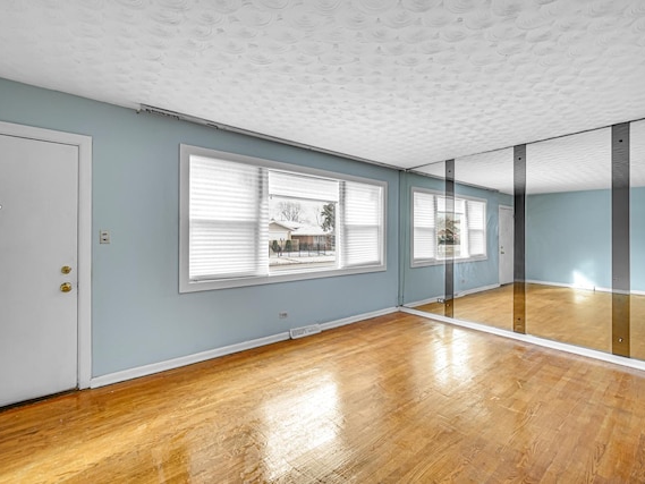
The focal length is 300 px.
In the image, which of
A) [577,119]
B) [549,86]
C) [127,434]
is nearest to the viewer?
[127,434]

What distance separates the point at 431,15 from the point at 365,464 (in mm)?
2578

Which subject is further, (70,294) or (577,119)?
(577,119)

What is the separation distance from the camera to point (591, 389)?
8.94 feet

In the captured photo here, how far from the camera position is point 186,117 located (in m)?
2.95

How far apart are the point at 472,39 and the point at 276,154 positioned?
2428mm

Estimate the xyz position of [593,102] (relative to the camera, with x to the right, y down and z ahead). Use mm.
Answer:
(2409, -1243, 2737)

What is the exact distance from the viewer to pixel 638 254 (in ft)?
11.9

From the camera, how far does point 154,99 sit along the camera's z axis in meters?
2.59

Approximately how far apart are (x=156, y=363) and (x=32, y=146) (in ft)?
7.13

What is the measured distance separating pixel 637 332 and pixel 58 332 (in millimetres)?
6096

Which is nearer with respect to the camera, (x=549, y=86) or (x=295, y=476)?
(x=295, y=476)

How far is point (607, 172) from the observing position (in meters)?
3.69

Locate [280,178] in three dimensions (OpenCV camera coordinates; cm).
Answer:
(-55, -82, 385)

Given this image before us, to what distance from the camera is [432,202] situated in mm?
5289

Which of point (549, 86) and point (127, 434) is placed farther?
point (549, 86)

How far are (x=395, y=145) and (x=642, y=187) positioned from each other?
9.24 ft

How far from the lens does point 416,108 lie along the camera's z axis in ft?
9.32

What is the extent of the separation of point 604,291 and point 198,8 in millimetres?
5313

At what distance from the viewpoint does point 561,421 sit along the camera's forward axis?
2.24 meters

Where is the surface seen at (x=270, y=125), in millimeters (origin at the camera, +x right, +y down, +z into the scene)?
(-574, -1265, 3216)

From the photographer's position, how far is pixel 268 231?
12.2 feet

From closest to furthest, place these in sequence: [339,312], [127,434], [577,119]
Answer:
[127,434] → [577,119] → [339,312]
